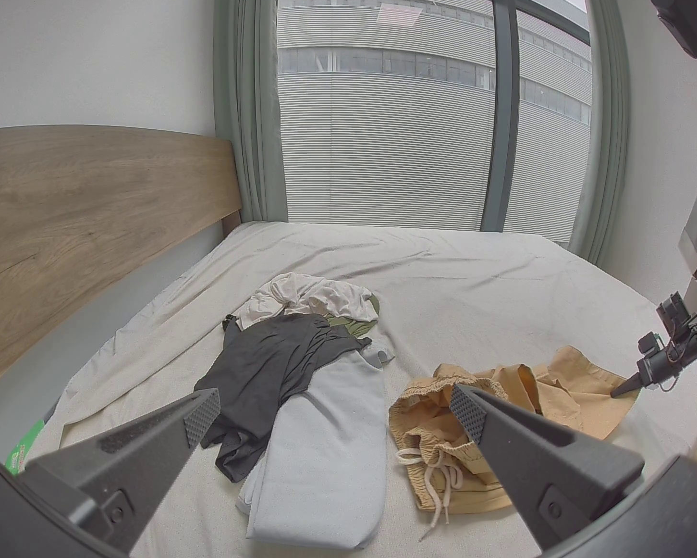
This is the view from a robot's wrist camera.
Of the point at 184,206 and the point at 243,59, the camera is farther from the point at 243,59.
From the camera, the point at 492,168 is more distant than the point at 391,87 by 0.2 m.
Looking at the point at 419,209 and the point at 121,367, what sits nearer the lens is the point at 121,367.
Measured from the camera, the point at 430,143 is 1.4 m away.
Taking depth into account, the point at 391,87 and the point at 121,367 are 1.7 m apart.
